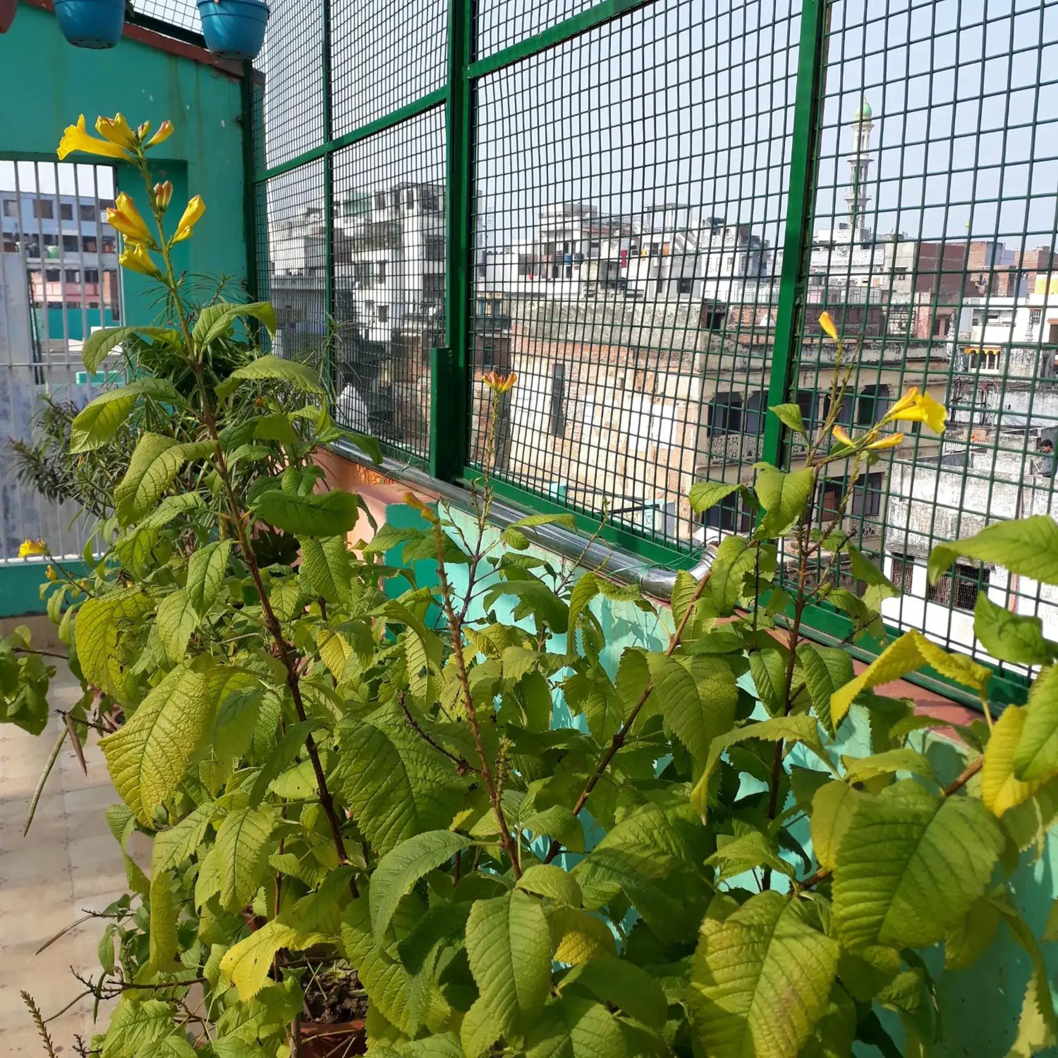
Which is further into the scene, the green leaf at <911, 865> or the yellow trumpet flower at <88, 143>? Answer: The yellow trumpet flower.
how long is the yellow trumpet flower at <88, 143> actually, not in the image Answer: Approximately 4.9 cm.
Could you tell me the width of the green leaf at <911, 865>? Answer: Approximately 7.9 cm.
Tell me how wide the yellow trumpet flower at <88, 143> is. Answer: Approximately 2.6 cm.
